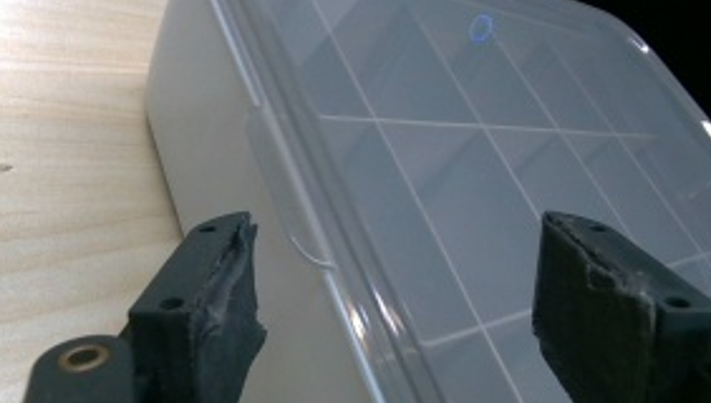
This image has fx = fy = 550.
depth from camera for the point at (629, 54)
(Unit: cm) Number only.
32.8

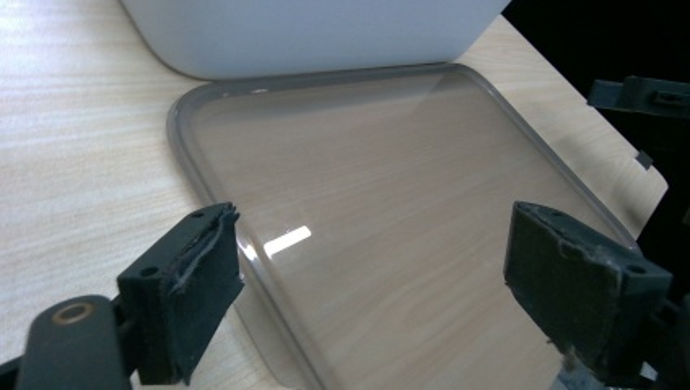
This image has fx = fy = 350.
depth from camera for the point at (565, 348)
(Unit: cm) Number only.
7.4

